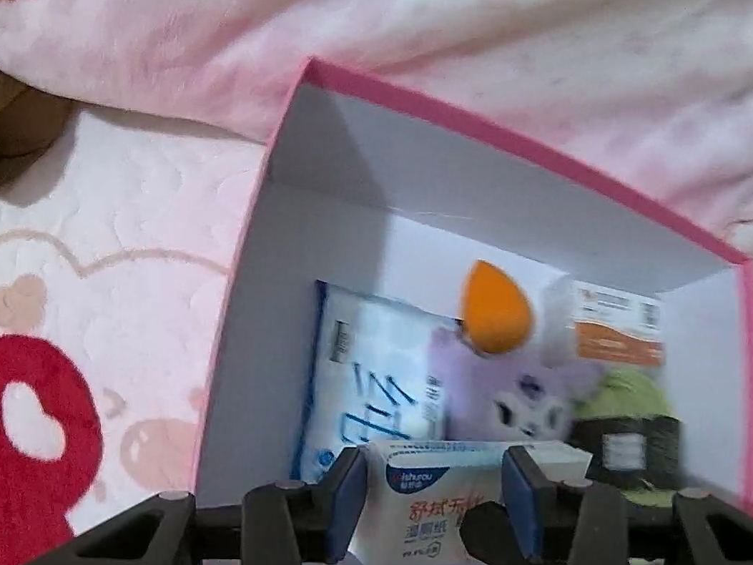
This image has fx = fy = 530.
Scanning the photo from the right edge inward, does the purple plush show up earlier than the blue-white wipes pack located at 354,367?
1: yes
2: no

1

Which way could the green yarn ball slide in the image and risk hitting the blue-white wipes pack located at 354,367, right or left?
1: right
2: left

2

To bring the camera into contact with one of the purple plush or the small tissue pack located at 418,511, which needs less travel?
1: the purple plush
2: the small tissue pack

2

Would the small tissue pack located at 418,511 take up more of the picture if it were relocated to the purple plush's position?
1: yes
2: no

2

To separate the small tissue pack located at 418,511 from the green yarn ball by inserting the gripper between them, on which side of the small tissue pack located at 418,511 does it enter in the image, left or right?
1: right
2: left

1

